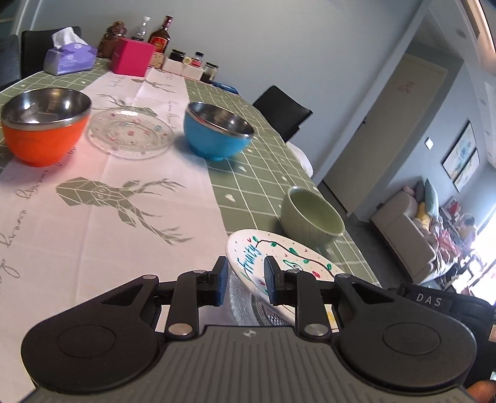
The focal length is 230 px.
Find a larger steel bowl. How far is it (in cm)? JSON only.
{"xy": [216, 133], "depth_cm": 34.2}
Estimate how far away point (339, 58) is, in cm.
112.1
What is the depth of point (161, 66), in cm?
85.2
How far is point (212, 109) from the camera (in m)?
0.415
